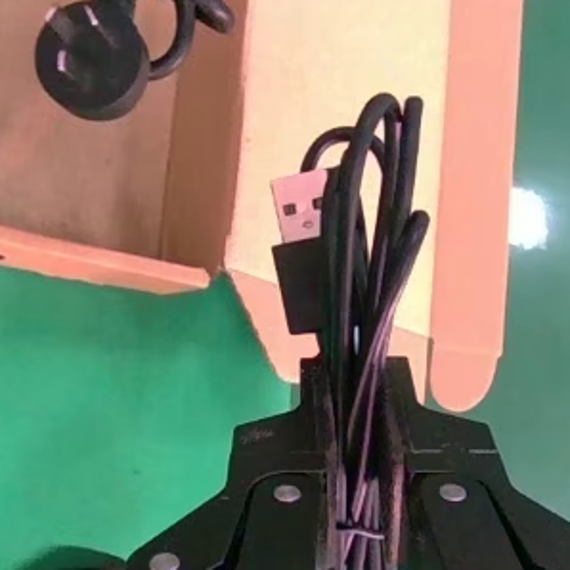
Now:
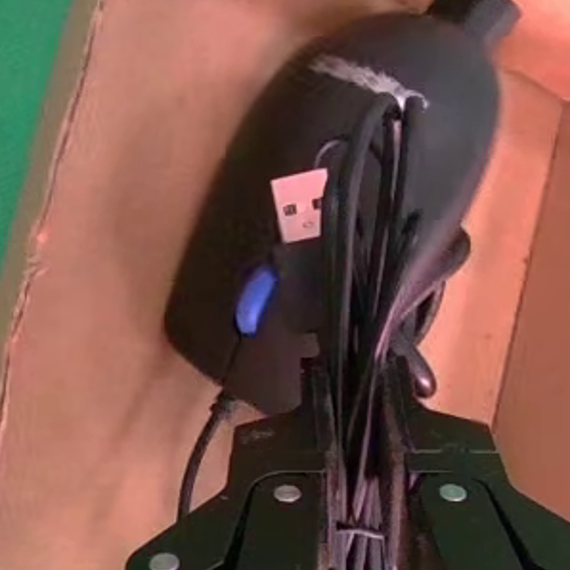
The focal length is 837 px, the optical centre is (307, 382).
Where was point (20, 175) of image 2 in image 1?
out of view
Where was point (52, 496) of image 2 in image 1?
out of view
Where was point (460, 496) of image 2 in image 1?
on the gripper
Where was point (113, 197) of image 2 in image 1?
out of view
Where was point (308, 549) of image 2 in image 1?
on the gripper
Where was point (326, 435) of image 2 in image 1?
on the gripper
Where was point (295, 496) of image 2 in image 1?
on the gripper
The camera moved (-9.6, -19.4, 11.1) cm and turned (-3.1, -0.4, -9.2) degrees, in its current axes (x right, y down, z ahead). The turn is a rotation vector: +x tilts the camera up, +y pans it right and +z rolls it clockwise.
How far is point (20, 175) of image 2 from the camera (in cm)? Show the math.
Same point in image 1: out of view, so can't triangulate
Depth by eye ≈ 19.1 cm
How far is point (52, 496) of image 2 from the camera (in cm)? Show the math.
Same point in image 1: out of view, so can't triangulate
Depth by eye ≈ 20.0 cm
